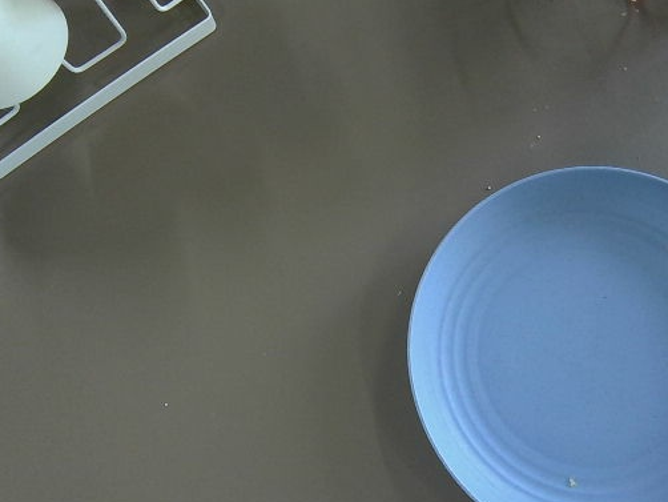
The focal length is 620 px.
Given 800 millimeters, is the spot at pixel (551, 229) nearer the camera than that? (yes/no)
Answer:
yes
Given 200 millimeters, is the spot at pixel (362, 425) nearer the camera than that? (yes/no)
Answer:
no
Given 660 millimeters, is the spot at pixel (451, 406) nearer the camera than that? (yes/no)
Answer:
yes
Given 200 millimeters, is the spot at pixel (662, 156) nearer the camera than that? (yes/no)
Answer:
no
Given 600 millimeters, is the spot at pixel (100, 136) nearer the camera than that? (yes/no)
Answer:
yes
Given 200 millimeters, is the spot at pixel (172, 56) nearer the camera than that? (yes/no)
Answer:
no
